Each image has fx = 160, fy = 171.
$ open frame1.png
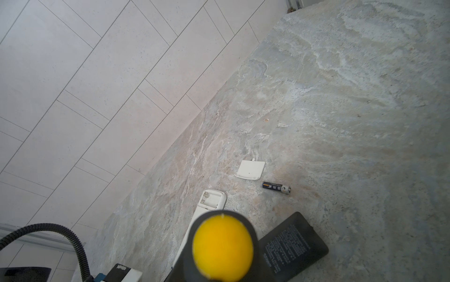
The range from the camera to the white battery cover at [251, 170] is 27.4 centimeters.
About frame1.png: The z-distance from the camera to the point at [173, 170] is 46.8 centimeters.
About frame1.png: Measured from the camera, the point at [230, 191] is 28.2 centimeters away.
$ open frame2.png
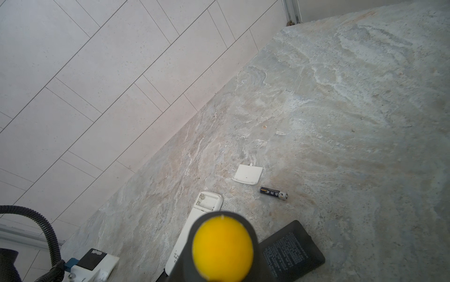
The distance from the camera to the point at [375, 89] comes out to 23.7 centimeters.
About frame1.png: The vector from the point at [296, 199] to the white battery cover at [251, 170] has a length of 8.8 centimeters.
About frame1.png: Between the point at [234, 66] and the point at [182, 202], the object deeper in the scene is the point at [234, 66].
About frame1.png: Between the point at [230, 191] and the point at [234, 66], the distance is 47.4 centimeters.
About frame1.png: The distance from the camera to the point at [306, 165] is 21.7 centimeters.
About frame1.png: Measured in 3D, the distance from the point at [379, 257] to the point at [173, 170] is 42.9 centimeters.
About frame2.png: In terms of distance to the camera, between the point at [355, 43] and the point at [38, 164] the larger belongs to the point at [38, 164].
